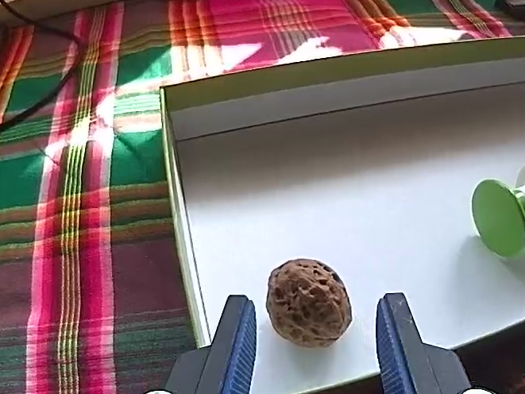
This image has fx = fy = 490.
- How wide does the walnut @ [306, 302] measure? (Unit: centimeters) Roughly is fine. Return JSON.
- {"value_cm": 3}
- dist the walnut @ [306, 302] to the plaid cloth @ [25, 295]? (Unit: centimeters) Roughly is fine. Return JSON.
- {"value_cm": 12}
- What's the z-distance of the plaid cloth @ [25, 295] from the camera? (Unit: centimeters) Roughly is fine. Return JSON.
- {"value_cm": 18}
- Depth reading at the walnut @ [306, 302]? (Unit: centimeters) Roughly is fine. Return JSON.
- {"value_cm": 15}
